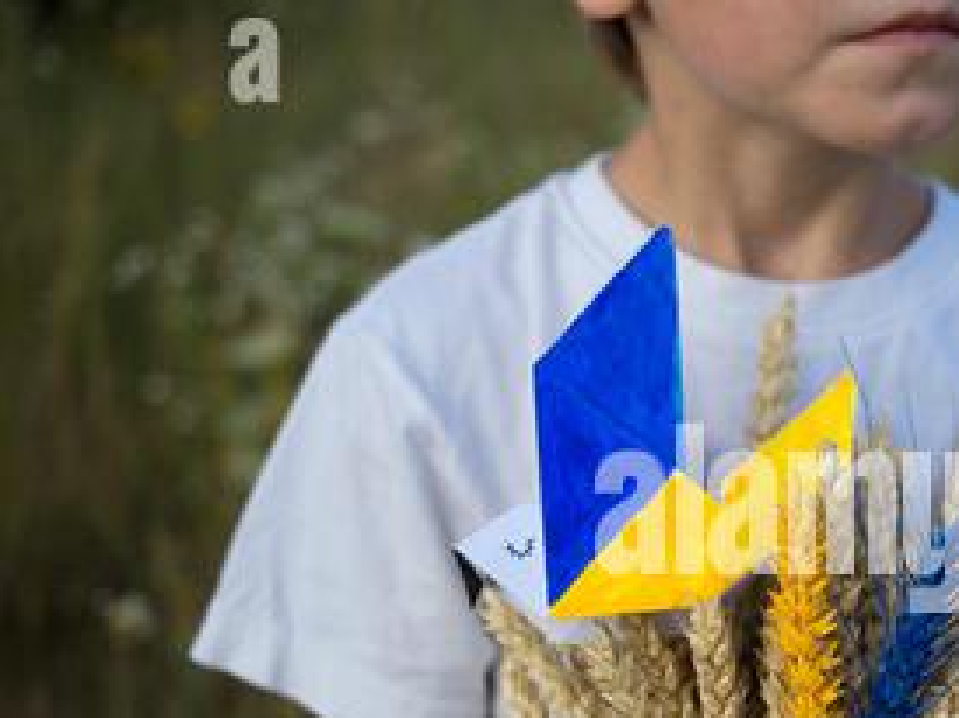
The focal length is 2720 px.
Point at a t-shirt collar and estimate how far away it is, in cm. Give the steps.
Location: (761, 295)
Opposite edges: (582, 229), (957, 281)
Size in pixels = √((957 - 582)² + (281 - 229)²) = 379 px
Actual size ≈ 13.3 cm
Distance = focal length · actual size / size in pixels = 2720 · 13.3 / 379 = 95.5 cm
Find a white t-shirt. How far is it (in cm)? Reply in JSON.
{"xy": [467, 460], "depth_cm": 92.8}
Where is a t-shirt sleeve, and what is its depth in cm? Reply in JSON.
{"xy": [355, 569], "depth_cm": 93.3}
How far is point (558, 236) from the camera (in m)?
0.966
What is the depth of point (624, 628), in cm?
74.4
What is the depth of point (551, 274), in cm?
95.6
